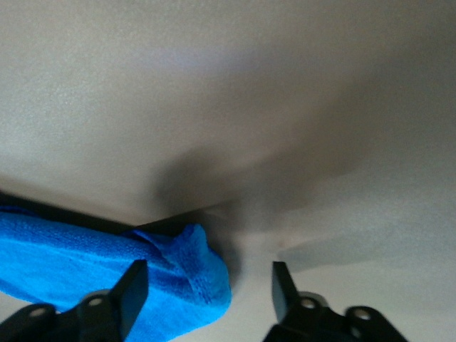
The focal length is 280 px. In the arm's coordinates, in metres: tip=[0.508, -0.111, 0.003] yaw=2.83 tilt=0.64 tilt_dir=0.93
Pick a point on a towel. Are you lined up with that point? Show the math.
Towel: at (54, 263)
Spot straight below the gripper: (211, 272)
Error right in the picture ≈ -0.147 m
Error up in the picture ≈ -0.062 m, ignoring height (the point only appears above the landing spot because of the viewpoint)
Picture right, in the arm's axes = (cos(yaw), sin(yaw)) = (cos(2.83), sin(2.83)) = (-0.952, 0.307)
Picture up, in the arm's axes = (-sin(yaw), cos(yaw)) = (-0.307, -0.952)
Move = error right · picture right + error up · picture up = -0.147 · (-0.952, 0.307) + (-0.062) · (-0.307, -0.952) = (0.159, 0.014) m
Target = tip + move = (0.508, -0.111) + (0.159, 0.014) = (0.667, -0.097) m
Length of the move = √(0.159² + 0.014²) = 0.160 m
Lined up (within 0.02 m)? 0.160 ≥ 0.02, so no
